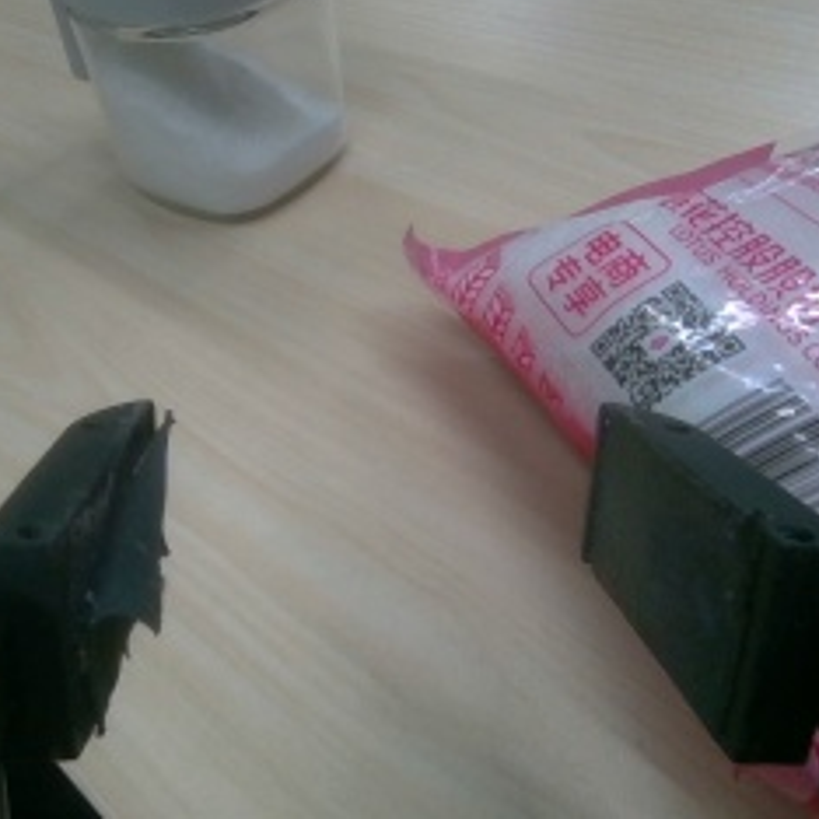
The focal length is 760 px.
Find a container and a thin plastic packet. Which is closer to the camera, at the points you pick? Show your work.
Container: at (204, 54), depth ≈ 22.4 cm
Thin plastic packet: at (792, 299), depth ≈ 13.3 cm
Comparison: 13.3 < 22.4
Answer: thin plastic packet
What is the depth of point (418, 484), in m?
0.183
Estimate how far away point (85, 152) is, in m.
0.312
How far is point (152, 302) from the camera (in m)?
0.242
